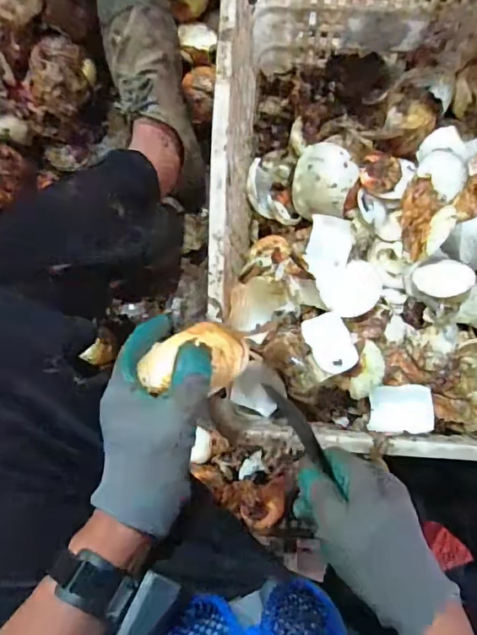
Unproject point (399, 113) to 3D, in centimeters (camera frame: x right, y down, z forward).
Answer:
(20.7, -25.2, 63.0)

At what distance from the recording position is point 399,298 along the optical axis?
565mm

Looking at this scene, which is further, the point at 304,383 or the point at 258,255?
the point at 258,255

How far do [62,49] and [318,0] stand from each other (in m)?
0.373

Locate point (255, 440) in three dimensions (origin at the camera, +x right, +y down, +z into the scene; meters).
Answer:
(0.019, 0.131, 0.491)

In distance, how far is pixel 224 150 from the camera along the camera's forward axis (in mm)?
511

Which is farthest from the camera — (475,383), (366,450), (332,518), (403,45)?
(403,45)

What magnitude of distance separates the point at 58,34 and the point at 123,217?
13.21 inches

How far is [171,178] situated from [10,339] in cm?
39.5

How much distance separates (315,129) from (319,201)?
97 millimetres

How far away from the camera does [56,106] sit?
0.767 metres

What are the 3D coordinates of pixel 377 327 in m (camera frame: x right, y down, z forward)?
(0.158, 0.014, 0.530)

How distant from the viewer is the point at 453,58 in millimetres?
658

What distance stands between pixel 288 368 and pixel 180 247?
1.195 feet

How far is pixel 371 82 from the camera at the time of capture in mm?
710

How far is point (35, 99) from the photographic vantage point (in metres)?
0.770

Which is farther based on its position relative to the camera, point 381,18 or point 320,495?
point 381,18

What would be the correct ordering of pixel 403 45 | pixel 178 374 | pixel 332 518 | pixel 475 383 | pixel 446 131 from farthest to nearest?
pixel 403 45 → pixel 446 131 → pixel 475 383 → pixel 178 374 → pixel 332 518

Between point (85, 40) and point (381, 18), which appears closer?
point (381, 18)

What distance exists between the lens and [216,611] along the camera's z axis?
1.170 feet

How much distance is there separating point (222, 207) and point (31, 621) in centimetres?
39.6

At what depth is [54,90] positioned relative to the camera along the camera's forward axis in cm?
75.8

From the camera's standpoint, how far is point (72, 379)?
1.376 ft
